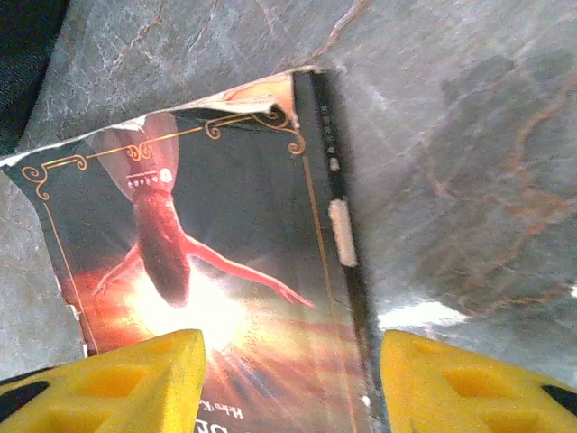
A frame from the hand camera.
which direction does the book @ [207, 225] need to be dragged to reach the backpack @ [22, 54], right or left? left
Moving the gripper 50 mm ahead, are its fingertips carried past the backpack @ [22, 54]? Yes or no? no
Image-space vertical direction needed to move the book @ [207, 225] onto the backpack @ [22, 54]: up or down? up
